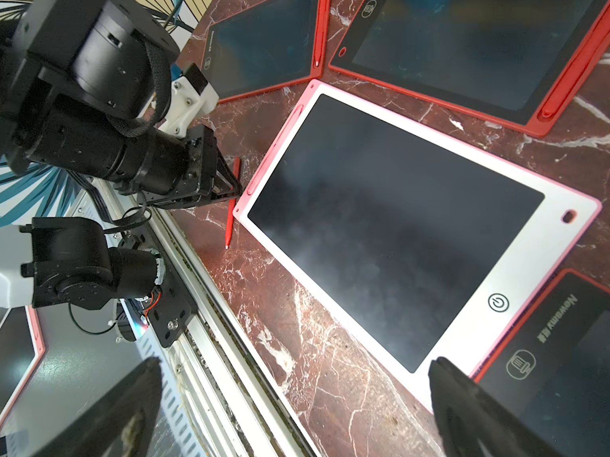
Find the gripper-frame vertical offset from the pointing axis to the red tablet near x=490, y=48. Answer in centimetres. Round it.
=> up by 11
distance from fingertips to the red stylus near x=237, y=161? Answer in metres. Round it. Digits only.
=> 0.31
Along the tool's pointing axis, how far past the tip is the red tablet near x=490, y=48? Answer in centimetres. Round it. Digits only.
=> 22
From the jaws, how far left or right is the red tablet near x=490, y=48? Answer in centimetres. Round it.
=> right by 17
